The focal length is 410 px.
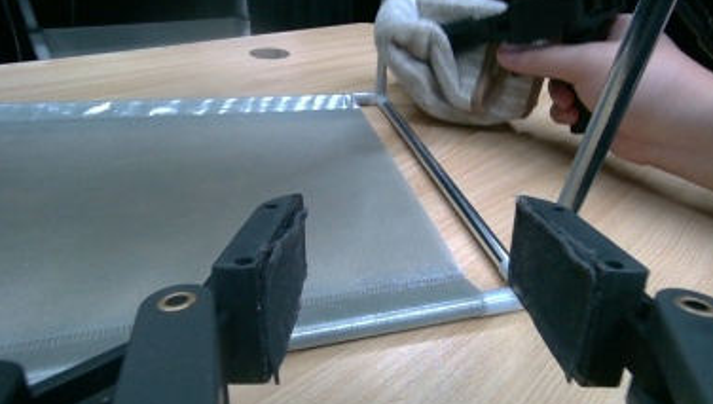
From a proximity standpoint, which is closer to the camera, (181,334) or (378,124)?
(181,334)

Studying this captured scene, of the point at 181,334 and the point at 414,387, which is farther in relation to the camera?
the point at 414,387

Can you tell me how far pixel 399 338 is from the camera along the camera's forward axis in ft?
0.602

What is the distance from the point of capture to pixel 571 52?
27.8 centimetres

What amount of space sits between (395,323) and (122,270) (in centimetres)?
13.6

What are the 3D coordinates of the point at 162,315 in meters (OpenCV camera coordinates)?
(-0.030, 0.018, 0.065)

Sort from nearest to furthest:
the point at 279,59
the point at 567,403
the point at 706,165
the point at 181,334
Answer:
1. the point at 181,334
2. the point at 567,403
3. the point at 706,165
4. the point at 279,59

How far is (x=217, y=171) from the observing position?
0.937ft

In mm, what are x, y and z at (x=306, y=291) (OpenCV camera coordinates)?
(-24, 43, 202)

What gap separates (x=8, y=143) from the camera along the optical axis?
29.8 centimetres

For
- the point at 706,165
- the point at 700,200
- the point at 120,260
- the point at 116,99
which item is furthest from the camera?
the point at 116,99

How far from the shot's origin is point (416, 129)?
0.365 meters

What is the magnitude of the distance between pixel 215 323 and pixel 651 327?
0.067 metres

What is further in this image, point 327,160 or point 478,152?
point 478,152

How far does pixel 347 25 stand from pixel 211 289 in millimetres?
683

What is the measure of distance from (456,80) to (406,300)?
215 mm

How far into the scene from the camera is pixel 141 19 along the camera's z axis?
5.500 feet

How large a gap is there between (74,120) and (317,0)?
214.7cm

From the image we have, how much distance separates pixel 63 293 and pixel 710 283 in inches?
13.19

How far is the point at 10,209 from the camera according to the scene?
239mm

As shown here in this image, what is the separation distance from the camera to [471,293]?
0.203 m

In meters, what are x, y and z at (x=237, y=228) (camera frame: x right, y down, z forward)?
(-0.068, 0.015, 0.238)

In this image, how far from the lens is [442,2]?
340 mm
